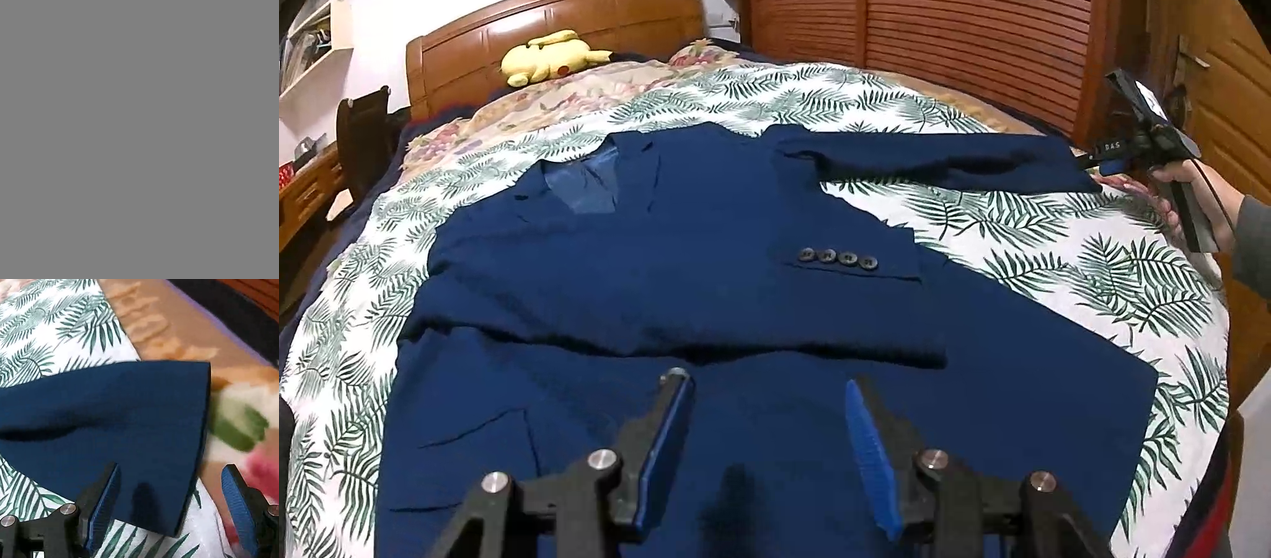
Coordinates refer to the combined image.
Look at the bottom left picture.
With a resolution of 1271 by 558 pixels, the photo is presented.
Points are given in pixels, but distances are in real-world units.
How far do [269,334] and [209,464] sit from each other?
0.647 feet

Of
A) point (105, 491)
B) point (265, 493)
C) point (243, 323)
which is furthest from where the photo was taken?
point (243, 323)

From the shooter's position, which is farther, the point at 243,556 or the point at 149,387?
the point at 149,387

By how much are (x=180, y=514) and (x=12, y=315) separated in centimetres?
67.3

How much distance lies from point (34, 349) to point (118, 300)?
0.173m

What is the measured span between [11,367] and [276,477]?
43.2 cm

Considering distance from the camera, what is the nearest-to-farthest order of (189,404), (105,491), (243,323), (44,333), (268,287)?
(105,491) < (189,404) < (243,323) < (268,287) < (44,333)

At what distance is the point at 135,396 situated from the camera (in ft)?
0.611

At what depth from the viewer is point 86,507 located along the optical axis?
84 millimetres

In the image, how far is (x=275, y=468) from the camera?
136mm

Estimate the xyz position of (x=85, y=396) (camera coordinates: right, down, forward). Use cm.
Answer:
(-5.1, -2.0, 19.5)

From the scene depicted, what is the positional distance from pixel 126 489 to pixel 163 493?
2.8 cm

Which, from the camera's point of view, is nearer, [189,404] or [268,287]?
[189,404]

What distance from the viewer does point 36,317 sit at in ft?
1.393

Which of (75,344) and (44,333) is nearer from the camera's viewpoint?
(75,344)

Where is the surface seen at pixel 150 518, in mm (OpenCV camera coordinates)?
(6, 71, 141)

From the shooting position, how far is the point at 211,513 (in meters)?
0.132

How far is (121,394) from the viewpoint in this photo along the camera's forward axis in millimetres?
188

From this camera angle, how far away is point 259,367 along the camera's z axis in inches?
7.64

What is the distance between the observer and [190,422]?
6.72 inches

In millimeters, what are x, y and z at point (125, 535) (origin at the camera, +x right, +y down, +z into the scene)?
(-13, 85, 142)

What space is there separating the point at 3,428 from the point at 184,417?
20.0 centimetres

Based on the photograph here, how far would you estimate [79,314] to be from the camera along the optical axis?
0.341 metres
